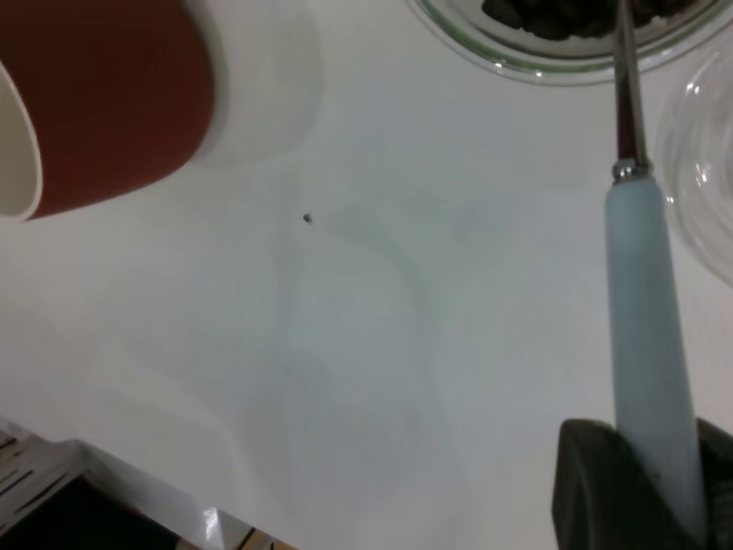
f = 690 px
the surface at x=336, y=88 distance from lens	26.8cm.
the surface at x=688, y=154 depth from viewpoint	21.3cm.
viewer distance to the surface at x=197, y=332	39.4cm.
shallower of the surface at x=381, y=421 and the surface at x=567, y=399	The surface at x=567, y=399.
